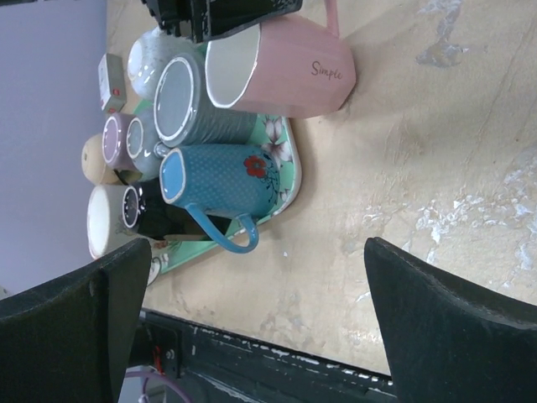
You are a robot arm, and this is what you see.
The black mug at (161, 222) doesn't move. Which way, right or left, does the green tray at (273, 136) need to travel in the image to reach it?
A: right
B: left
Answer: B
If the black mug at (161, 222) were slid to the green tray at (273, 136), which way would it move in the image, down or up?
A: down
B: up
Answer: B
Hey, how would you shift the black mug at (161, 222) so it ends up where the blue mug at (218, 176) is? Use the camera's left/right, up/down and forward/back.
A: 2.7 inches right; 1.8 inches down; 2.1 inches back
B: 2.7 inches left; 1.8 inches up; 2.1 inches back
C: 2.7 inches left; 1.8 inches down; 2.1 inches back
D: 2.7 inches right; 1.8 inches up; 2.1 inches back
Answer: D
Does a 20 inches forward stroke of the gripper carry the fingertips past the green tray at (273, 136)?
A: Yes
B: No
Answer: A
